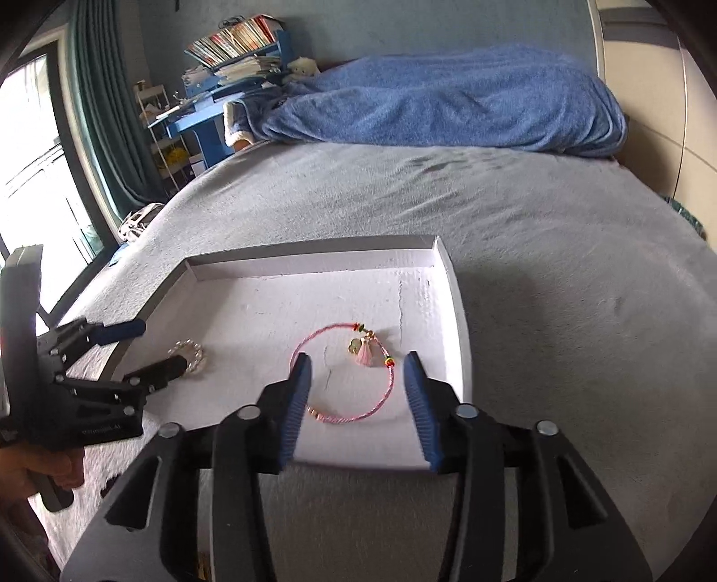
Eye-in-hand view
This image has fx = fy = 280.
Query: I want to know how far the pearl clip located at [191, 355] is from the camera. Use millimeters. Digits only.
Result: 210
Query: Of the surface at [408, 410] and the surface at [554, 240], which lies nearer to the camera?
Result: surface at [408, 410]
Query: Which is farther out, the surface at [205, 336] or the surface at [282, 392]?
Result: surface at [205, 336]
